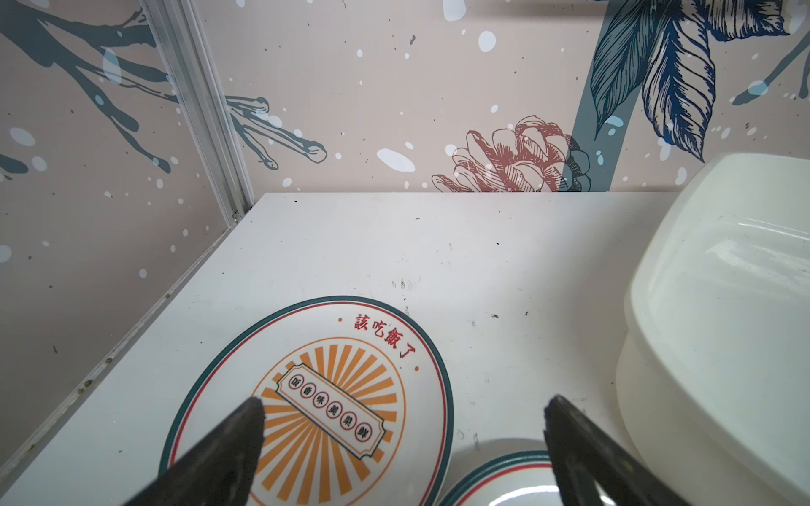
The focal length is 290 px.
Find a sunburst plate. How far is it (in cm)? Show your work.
Location: (333, 385)
Edges: (184, 402), (451, 399)
Size in pixels = sqrt((451 - 184)^2 + (402 - 399)^2) = 267 px
Real size ≈ 19.2 cm
Depth = focal length * real size / size in pixels = 290 * 19.2 / 267 = 20.9 cm
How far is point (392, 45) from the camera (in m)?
0.390
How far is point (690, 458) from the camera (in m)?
0.136
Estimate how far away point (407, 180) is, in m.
0.485
